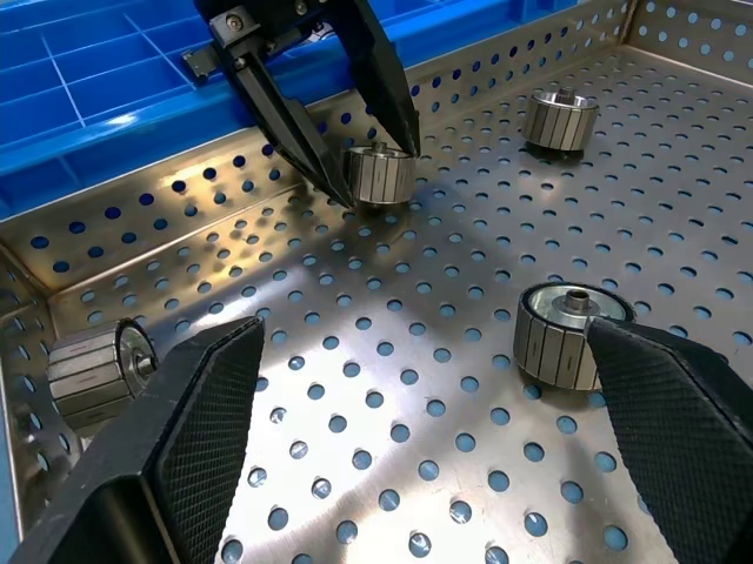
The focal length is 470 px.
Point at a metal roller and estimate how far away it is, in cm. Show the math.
Position in the image: (550, 349)
Edge pixels: (551, 384), (584, 286)
Apparent size = √((584 - 551)² + (384 - 286)²) = 103 px
True size ≈ 3.4 cm
Distance from the camera = focal length · true size / apparent size = 470 · 3.4 / 103 = 15.5 cm
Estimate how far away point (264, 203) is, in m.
0.246
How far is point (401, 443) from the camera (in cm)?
15.2
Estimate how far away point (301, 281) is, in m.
0.206
